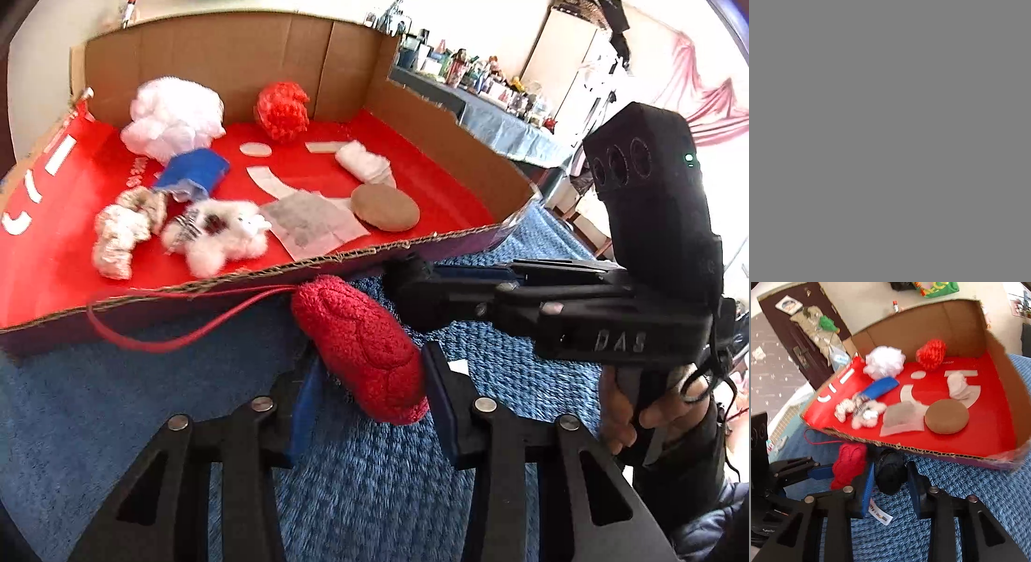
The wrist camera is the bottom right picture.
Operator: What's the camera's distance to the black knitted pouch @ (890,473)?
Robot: The distance between the camera and the black knitted pouch @ (890,473) comes out to 0.108 meters.
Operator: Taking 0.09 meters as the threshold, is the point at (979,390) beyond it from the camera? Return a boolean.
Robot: true
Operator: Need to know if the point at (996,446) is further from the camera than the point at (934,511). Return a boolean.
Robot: true
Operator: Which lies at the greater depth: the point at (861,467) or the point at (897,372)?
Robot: Between the point at (861,467) and the point at (897,372), the object deeper in the scene is the point at (897,372).
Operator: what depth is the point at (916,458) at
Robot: From the lens, the point at (916,458) is about 0.136 meters away.
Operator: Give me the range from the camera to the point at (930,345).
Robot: In camera coordinates, the point at (930,345) has a depth of 0.227 meters.
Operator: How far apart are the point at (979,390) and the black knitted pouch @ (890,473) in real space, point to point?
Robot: From the point at (979,390) to the black knitted pouch @ (890,473) it is 0.171 meters.
